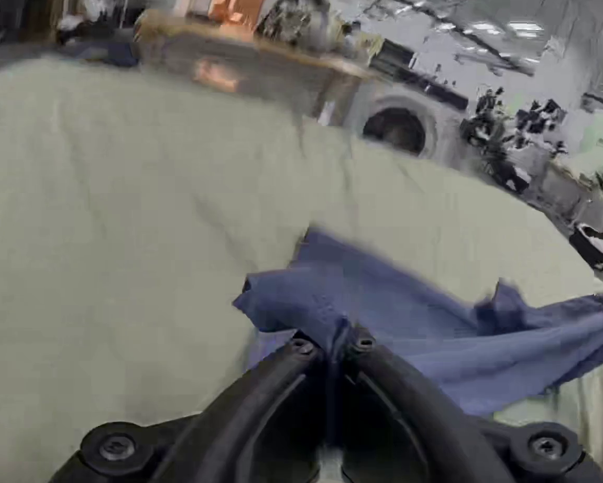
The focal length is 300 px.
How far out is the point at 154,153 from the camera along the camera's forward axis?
0.405 meters

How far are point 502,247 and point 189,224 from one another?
2.206 ft

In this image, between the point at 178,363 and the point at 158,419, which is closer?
the point at 158,419

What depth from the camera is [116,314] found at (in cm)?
22.8

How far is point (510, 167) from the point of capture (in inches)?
138.78

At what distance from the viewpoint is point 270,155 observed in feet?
1.762

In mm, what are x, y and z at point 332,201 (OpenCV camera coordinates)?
(52, -68, 498)

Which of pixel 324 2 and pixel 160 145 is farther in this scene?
pixel 324 2

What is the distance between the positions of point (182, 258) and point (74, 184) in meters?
0.175

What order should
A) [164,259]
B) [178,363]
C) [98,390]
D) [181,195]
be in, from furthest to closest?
[181,195], [164,259], [178,363], [98,390]

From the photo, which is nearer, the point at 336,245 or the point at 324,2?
the point at 336,245

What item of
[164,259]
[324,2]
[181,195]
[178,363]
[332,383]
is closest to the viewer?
[332,383]

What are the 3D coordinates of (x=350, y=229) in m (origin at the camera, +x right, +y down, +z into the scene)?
(0.075, -0.018, 0.453)

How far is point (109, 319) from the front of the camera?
222 mm

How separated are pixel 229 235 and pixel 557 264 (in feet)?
2.939

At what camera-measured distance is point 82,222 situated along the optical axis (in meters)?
0.272

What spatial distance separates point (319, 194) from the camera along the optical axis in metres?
0.498

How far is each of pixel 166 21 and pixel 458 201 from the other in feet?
3.170

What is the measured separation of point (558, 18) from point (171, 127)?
26.615 feet

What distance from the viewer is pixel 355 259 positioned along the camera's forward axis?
0.373m

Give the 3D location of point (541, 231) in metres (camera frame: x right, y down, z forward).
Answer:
(0.854, -0.002, 0.840)

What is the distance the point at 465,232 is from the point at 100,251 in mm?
661

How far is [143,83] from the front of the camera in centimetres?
57.6
